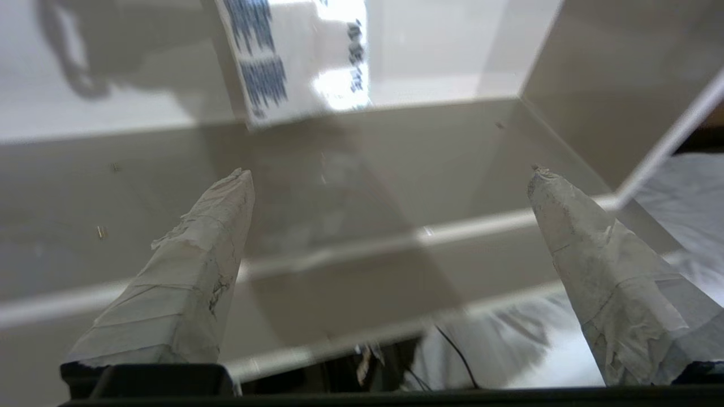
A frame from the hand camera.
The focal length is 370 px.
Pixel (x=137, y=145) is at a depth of 28 centimeters.
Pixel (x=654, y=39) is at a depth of 25 centimeters.
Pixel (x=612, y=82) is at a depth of 28 centimeters.
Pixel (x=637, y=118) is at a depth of 27 centimeters.
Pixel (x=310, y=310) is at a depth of 21 centimeters.
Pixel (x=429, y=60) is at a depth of 33 centimeters.
